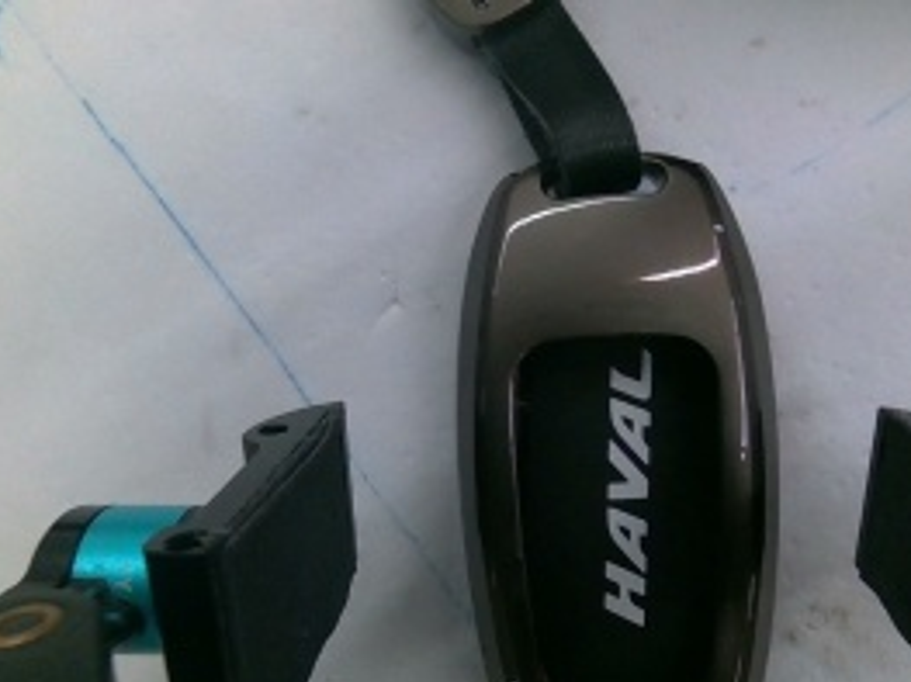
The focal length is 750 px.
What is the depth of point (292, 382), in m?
0.12
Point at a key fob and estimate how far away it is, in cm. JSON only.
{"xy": [618, 424], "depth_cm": 9.8}
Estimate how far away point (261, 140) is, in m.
0.12
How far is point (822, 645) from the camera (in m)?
0.11
